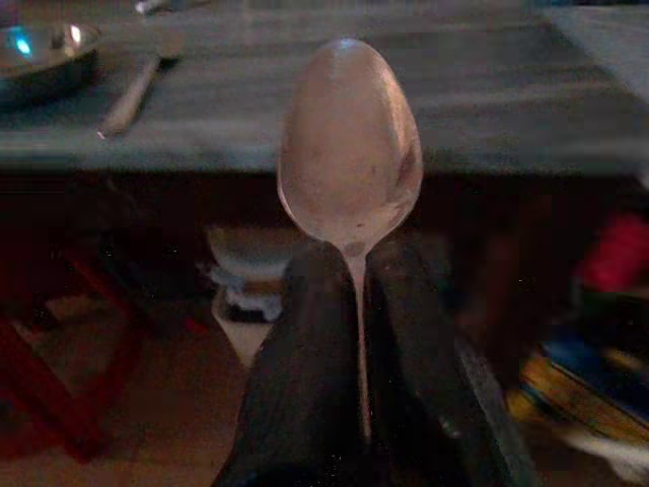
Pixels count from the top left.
Q: is the point at (320, 71) nearer to camera compared to the point at (442, 70)
A: Yes.
Q: Depth of the point at (97, 119) from the viewer?
A: 0.298 m.
Q: please estimate depth for the spoon at (349, 152)
A: 0.122 m.
